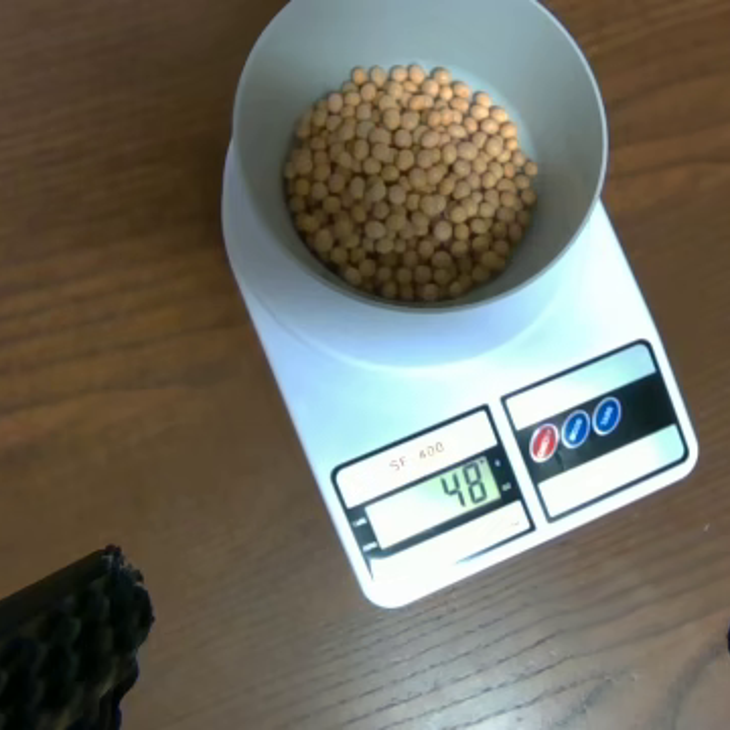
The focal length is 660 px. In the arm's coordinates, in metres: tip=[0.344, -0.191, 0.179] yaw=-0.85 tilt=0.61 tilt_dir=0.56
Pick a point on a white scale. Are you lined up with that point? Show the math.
White scale: at (491, 414)
Going straight down, the gripper lands at: (392, 513)
Offset right in the picture: about 0.039 m
Offset up in the picture: about 0.039 m
Picture right, in the arm's axes = (cos(yaw), sin(yaw)) = (cos(-0.85), sin(-0.85)) = (0.660, -0.751)
Picture up, in the arm's axes = (-sin(yaw), cos(yaw)) = (0.751, 0.660)
Move = offset right * picture right + offset up * picture up = 0.039 * (0.660, -0.751) + 0.039 * (0.751, 0.660) = (0.055, -0.004) m
Target = tip + move = (0.344, -0.191) + (0.055, -0.004) = (0.399, -0.195) m
Distance to move = sqrt(0.055^2 + (-0.004)^2) = 0.055 m
Lined up (within 0.02 m)? 0.055 >= 0.02, so no
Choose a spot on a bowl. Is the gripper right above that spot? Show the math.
Bowl: at (501, 41)
Going straight down, the gripper lands at: (392, 513)
Offset right in the picture: about 0.032 m
Offset up in the picture: about 0.169 m
Picture right, in the arm's axes = (cos(yaw), sin(yaw)) = (cos(-0.85), sin(-0.85)) = (0.660, -0.751)
Picture up, in the arm's axes = (-sin(yaw), cos(yaw)) = (0.751, 0.660)
Move = offset right * picture right + offset up * picture up = 0.032 * (0.660, -0.751) + 0.169 * (0.751, 0.660) = (0.148, 0.088) m
Target = tip + move = (0.344, -0.191) + (0.148, 0.088) = (0.492, -0.103) m
Distance to move = sqrt(0.148^2 + 0.088^2) = 0.172 m
Lined up (within 0.02 m)? 0.172 >= 0.02, so no
